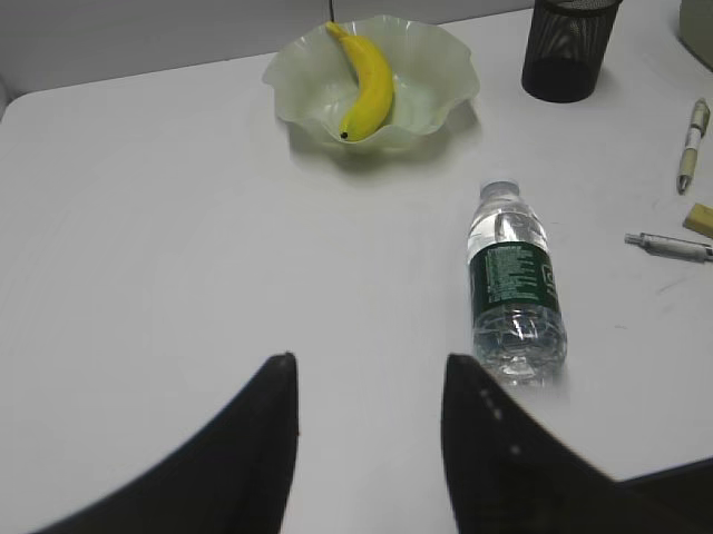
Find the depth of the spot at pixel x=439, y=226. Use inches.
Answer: 18.8 inches from the camera.
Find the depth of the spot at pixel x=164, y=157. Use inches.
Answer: 22.2 inches from the camera.
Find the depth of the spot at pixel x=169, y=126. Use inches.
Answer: 23.6 inches from the camera.
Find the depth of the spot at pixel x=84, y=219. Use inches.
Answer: 20.2 inches from the camera.
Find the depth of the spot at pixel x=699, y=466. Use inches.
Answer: 13.2 inches from the camera.
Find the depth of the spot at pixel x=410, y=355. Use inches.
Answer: 15.6 inches from the camera.
